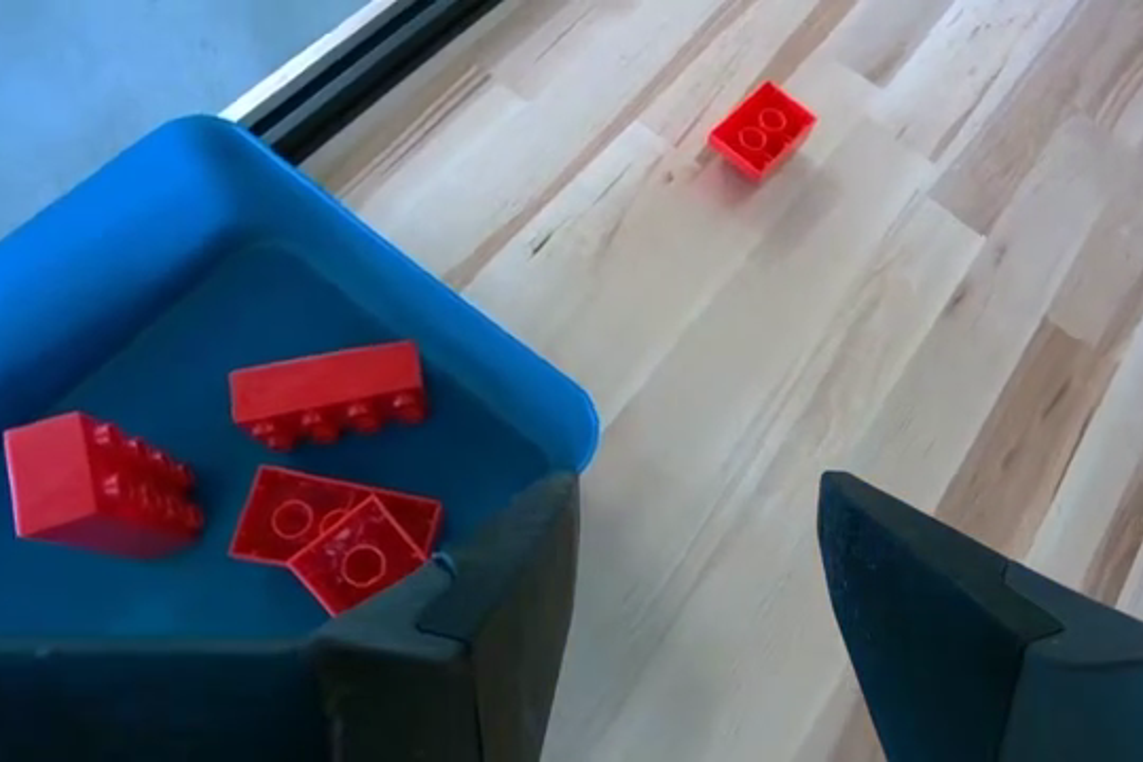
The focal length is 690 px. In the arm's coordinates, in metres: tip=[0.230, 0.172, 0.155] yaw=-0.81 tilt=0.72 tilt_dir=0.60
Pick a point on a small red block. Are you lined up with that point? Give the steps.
Small red block: pixel (297, 504)
Going straight down, the gripper lands at: (615, 591)
Error right in the picture: about -0.115 m
Error up in the picture: about 0.026 m
Picture right, in the arm's axes = (cos(yaw), sin(yaw)) = (cos(-0.81), sin(-0.81)) = (0.689, -0.724)
Picture up, in the arm's axes = (-sin(yaw), cos(yaw)) = (0.724, 0.689)
Move = error right * picture right + error up * picture up = -0.115 * (0.689, -0.724) + 0.026 * (0.724, 0.689) = (-0.060, 0.101) m
Goal = tip + move = (0.230, 0.172) + (-0.060, 0.101) = (0.170, 0.273) m
Distance to move = sqrt((-0.060)^2 + 0.101^2) = 0.117 m
Lined up (within 0.02 m)? 0.117 >= 0.02, so no
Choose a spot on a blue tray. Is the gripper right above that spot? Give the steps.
Blue tray: pixel (193, 271)
Going straight down, the gripper lands at: (615, 591)
Error right in the picture: about -0.176 m
Error up in the picture: about 0.122 m
Picture right, in the arm's axes = (cos(yaw), sin(yaw)) = (cos(-0.81), sin(-0.81)) = (0.689, -0.724)
Picture up, in the arm's axes = (-sin(yaw), cos(yaw)) = (0.724, 0.689)
Move = error right * picture right + error up * picture up = -0.176 * (0.689, -0.724) + 0.122 * (0.724, 0.689) = (-0.033, 0.211) m
Goal = tip + move = (0.230, 0.172) + (-0.033, 0.211) = (0.197, 0.383) m
Distance to move = sqrt((-0.033)^2 + 0.211^2) = 0.214 m
Lined up (within 0.02 m)? 0.214 >= 0.02, so no
